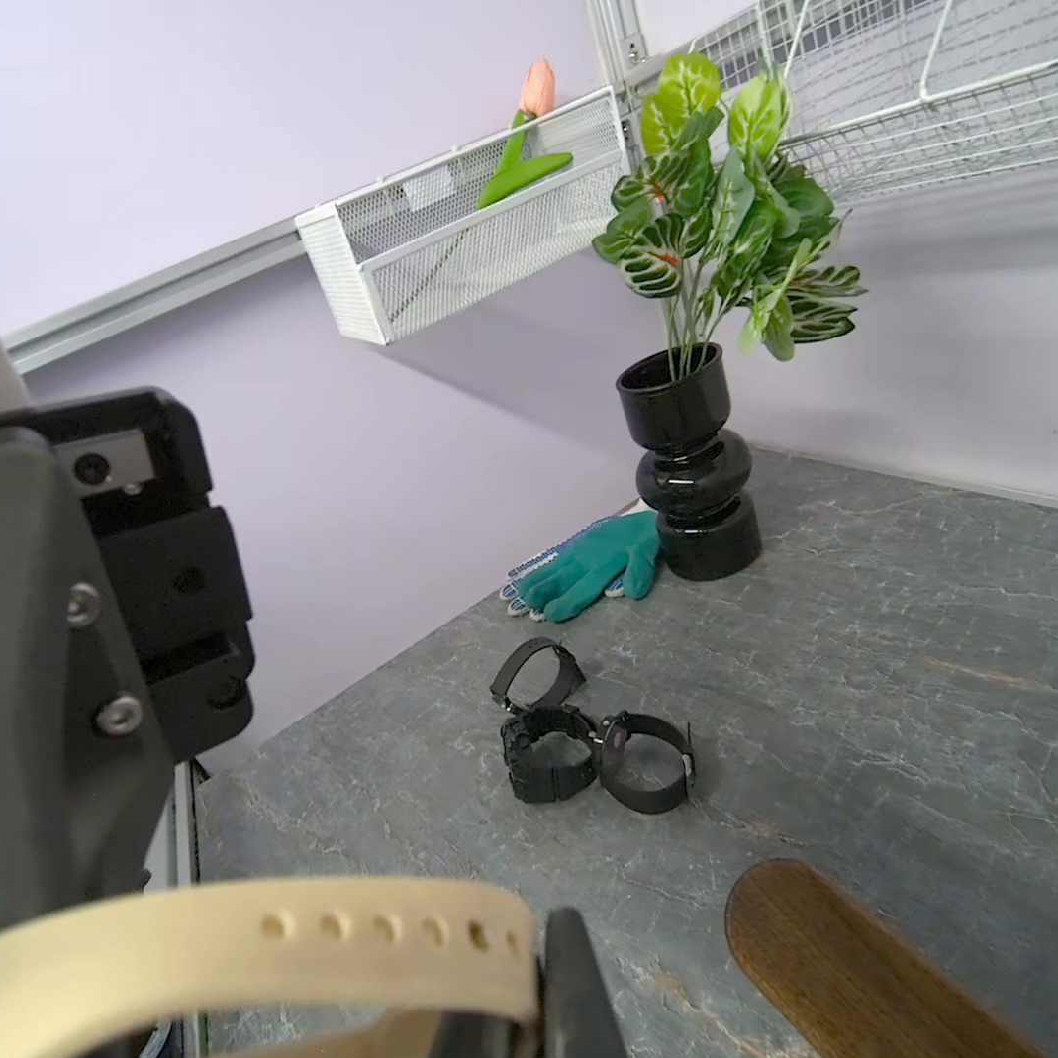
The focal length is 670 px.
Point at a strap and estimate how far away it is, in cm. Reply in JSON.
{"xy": [627, 723], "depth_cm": 47.1}
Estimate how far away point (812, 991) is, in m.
0.242
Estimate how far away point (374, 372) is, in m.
0.668
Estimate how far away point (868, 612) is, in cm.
50.4
